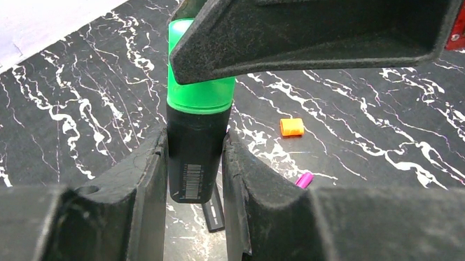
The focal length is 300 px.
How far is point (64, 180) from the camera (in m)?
0.446
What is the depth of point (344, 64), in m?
0.093
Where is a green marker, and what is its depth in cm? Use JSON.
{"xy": [198, 101], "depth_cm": 11.9}
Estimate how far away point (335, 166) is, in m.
0.426
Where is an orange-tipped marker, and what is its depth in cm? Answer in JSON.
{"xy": [291, 124], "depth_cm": 45.6}
